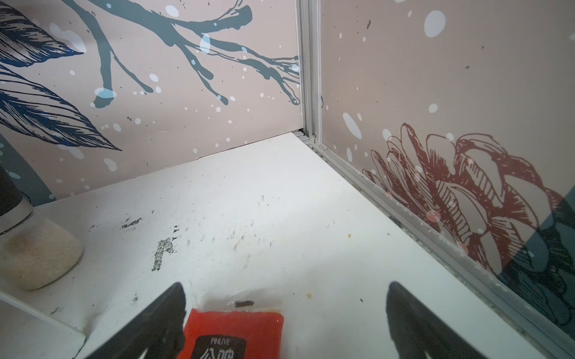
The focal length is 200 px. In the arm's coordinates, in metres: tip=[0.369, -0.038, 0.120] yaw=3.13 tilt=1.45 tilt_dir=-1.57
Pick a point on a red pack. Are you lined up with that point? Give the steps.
Red pack: at (222, 334)
Where the gripper would land if lowered vertically: below the image
Offset right in the image ≈ -0.056 m
Offset up in the image ≈ 0.017 m
Image right, in the arm's axes = (cos(yaw), sin(yaw)) = (cos(3.13), sin(3.13)) = (-1.000, 0.012)
Image up, in the arm's axes = (-sin(yaw), cos(yaw)) = (-0.012, -1.000)
Move = offset right · image right + offset up · image up = -0.056 · (-1.000, 0.012) + 0.017 · (-0.012, -1.000) = (0.056, -0.018) m
Target = tip + move = (0.369, -0.038) + (0.056, -0.018) = (0.425, -0.056) m
Distance to move = √(0.056² + (-0.018)²) = 0.059 m
Lined up (within 0.02 m)? 0.059 ≥ 0.02, so no
